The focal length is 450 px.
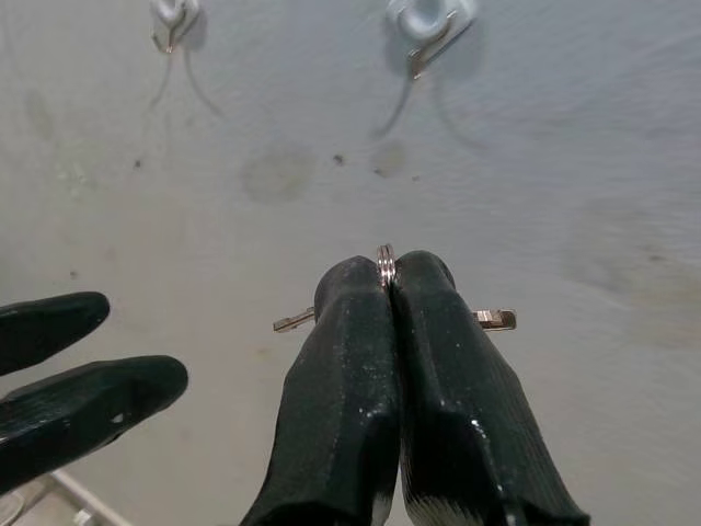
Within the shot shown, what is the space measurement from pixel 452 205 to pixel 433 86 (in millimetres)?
77

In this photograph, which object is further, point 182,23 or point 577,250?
point 182,23

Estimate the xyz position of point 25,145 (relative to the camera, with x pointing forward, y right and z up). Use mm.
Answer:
(564, -414, 142)

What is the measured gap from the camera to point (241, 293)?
43.3 centimetres

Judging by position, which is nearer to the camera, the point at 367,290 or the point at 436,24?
the point at 367,290

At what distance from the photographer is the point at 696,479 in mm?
273

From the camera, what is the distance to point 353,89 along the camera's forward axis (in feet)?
1.000

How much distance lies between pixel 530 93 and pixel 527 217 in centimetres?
7.3

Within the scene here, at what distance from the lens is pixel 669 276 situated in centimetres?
24.6

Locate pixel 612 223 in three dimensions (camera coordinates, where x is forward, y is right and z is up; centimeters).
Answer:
(25.1, 15.1, 1.9)

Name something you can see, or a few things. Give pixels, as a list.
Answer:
- key ring (383, 262)

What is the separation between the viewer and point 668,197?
233 mm

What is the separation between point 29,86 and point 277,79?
373 millimetres

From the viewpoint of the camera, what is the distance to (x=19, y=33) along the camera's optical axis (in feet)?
1.601

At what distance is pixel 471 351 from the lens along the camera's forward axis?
2.48 inches

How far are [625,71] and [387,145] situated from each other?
14.2 cm

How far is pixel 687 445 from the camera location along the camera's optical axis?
0.269 meters

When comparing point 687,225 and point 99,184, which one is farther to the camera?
point 99,184
